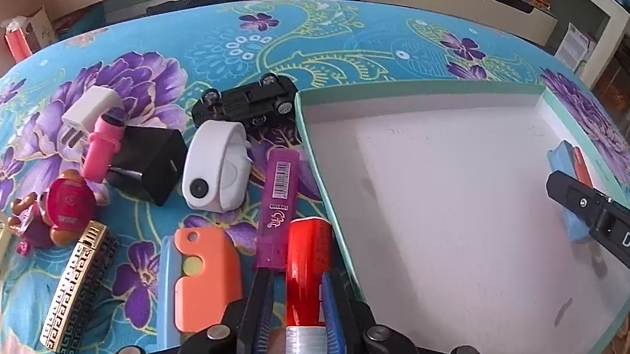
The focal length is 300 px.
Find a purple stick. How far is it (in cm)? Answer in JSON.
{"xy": [283, 171], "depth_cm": 17.6}
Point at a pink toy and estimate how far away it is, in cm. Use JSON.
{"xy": [106, 136], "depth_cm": 13.9}
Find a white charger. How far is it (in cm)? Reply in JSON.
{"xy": [98, 99], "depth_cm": 19.3}
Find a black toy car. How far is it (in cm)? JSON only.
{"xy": [266, 102], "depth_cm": 19.0}
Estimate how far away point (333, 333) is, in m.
0.09
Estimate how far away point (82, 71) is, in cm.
25.2
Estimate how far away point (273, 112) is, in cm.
19.0
